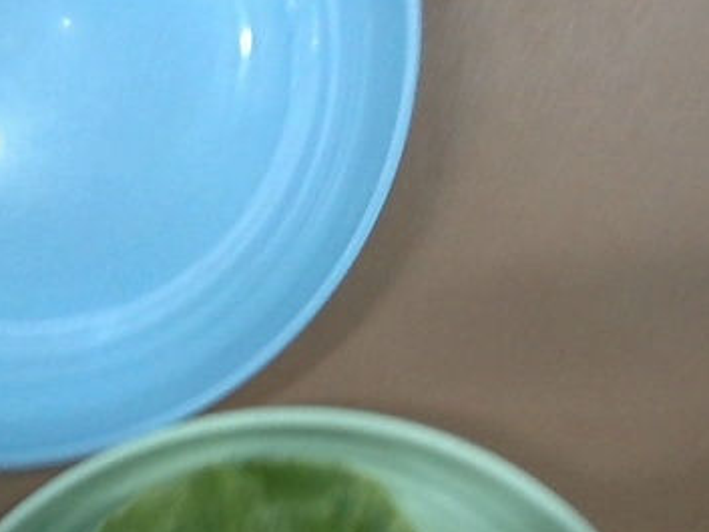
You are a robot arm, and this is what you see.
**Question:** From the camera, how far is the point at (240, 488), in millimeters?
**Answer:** about 186 millimeters

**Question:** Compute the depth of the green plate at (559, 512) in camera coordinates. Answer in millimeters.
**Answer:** about 174 millimeters

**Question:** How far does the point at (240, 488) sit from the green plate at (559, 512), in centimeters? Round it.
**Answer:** about 8 centimeters

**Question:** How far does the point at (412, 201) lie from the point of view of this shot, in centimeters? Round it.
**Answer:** about 20 centimeters

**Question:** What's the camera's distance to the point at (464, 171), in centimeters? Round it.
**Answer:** about 20 centimeters

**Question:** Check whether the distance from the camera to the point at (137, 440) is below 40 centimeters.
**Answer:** yep

